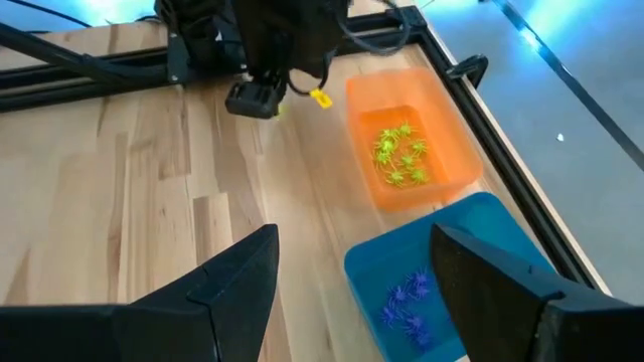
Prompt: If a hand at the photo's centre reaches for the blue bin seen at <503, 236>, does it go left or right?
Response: right

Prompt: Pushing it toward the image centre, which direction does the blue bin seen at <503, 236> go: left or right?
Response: left

